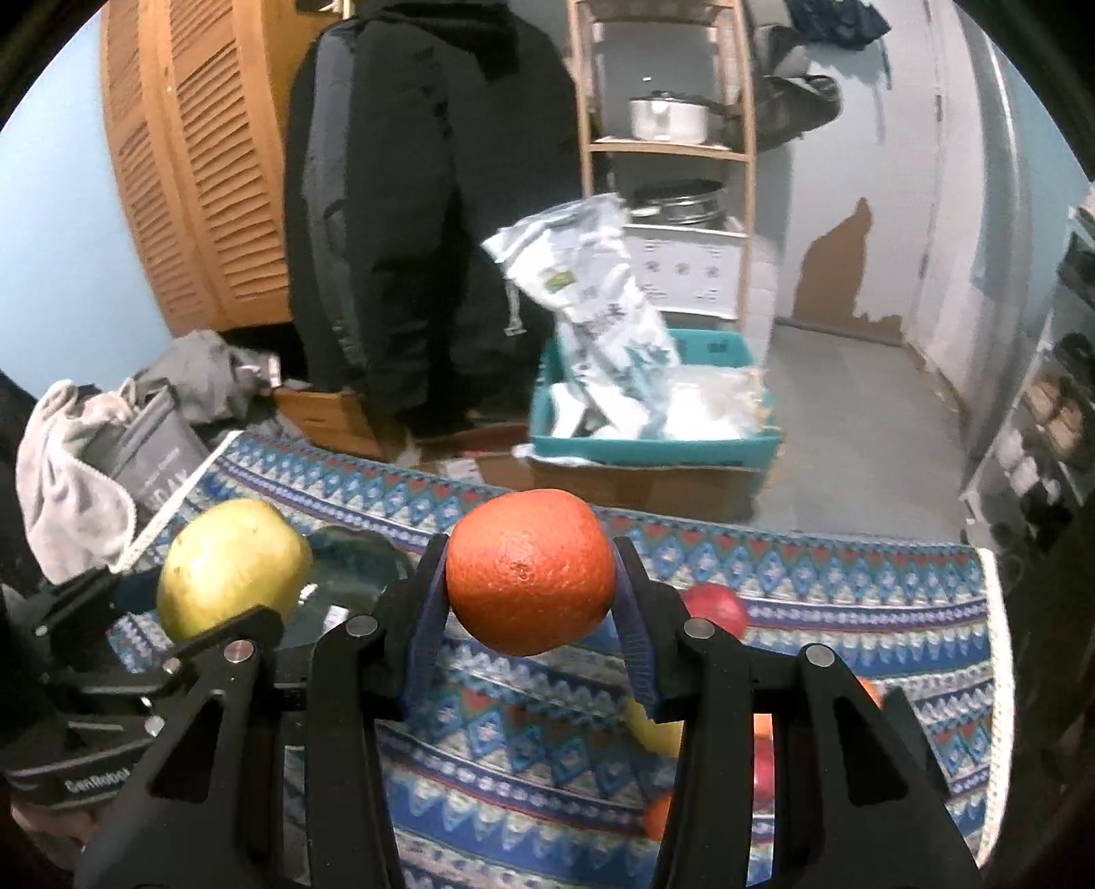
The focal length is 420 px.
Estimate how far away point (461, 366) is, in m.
0.740
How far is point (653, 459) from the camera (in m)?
0.545
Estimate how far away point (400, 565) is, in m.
0.379
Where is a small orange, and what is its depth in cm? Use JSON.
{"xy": [530, 563], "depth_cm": 9.4}
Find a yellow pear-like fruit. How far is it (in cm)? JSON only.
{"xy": [237, 556], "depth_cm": 12.2}
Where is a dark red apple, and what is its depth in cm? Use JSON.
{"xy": [716, 603], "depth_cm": 29.1}
